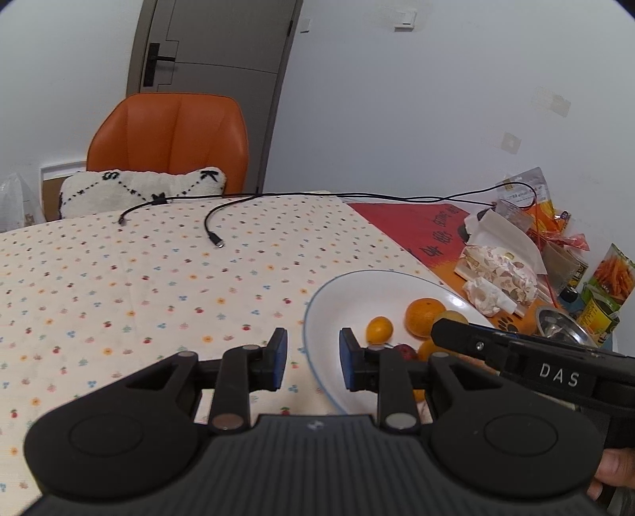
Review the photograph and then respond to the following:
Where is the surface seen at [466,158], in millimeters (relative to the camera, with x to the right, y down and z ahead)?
(468, -331, 786)

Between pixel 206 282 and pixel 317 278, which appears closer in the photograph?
pixel 206 282

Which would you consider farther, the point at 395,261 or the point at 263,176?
the point at 263,176

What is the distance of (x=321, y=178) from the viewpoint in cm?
137.3

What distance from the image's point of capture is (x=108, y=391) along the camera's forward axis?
2.37 inches

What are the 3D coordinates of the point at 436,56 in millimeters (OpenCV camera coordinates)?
(414, -711, 760)

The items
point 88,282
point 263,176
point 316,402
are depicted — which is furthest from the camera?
point 263,176

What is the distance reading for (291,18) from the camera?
4.146 feet

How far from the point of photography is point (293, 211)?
48.0 centimetres

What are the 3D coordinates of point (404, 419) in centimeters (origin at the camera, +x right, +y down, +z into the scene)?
(2.1, 3.6, 6.1)

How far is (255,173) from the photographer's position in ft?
5.827

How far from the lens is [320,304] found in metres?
0.247

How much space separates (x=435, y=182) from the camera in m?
0.896

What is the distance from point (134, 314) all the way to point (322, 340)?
169 mm

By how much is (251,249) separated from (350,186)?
95.1cm

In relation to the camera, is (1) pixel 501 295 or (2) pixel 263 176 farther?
(2) pixel 263 176

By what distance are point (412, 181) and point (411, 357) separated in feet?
2.859

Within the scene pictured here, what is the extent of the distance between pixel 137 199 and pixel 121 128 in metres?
0.237

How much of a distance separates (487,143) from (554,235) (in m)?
0.352

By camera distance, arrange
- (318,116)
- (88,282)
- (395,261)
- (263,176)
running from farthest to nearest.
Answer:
(263,176), (318,116), (395,261), (88,282)

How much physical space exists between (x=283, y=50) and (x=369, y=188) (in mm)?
1049

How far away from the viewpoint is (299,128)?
144.3cm

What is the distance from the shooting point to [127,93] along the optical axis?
1059mm
